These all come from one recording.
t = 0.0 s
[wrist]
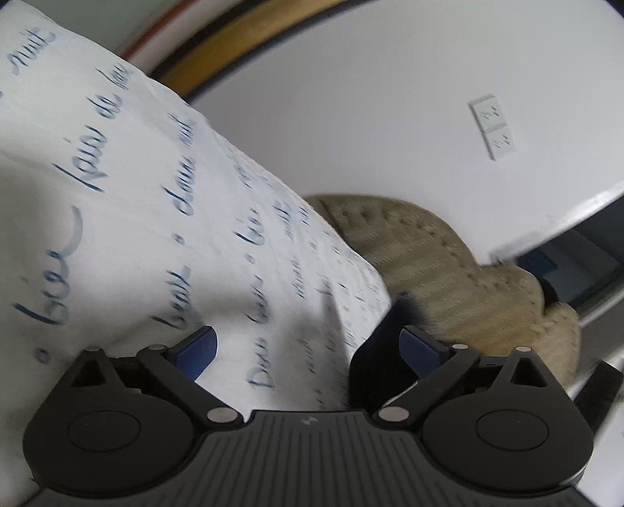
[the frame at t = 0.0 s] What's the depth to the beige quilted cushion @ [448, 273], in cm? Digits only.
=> 75.0
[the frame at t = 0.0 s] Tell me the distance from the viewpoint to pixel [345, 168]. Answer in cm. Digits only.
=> 69.6
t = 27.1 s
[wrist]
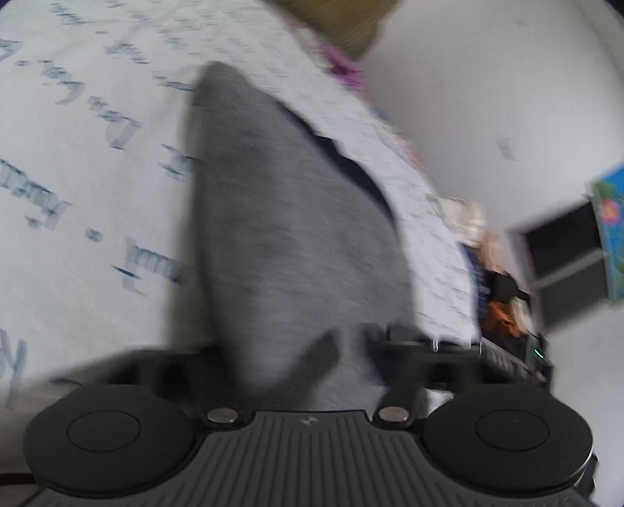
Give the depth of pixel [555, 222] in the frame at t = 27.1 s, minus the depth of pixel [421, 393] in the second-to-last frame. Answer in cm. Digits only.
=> 157.3
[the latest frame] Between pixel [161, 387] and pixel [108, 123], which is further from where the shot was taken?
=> pixel [108, 123]
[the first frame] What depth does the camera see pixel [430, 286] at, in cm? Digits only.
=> 77.0
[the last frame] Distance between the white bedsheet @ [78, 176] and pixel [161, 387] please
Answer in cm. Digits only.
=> 9.5
